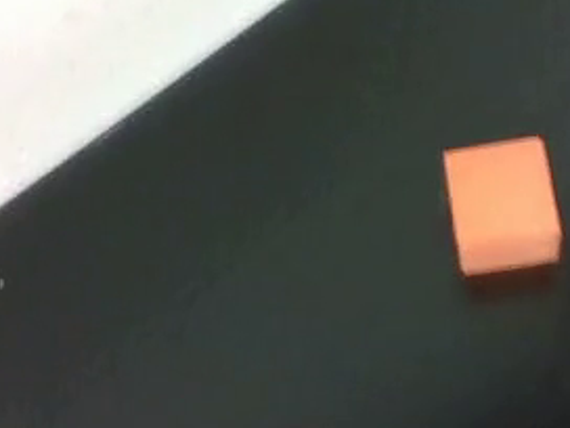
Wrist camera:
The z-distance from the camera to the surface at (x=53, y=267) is 54 cm.
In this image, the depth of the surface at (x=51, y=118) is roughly 53 cm.
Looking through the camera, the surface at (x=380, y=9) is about 56 cm away.
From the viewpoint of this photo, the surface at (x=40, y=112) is 52 cm away.
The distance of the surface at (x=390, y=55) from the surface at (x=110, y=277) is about 15 cm.
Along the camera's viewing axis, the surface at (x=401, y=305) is 50 cm out.
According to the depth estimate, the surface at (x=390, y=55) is 55 cm from the camera.
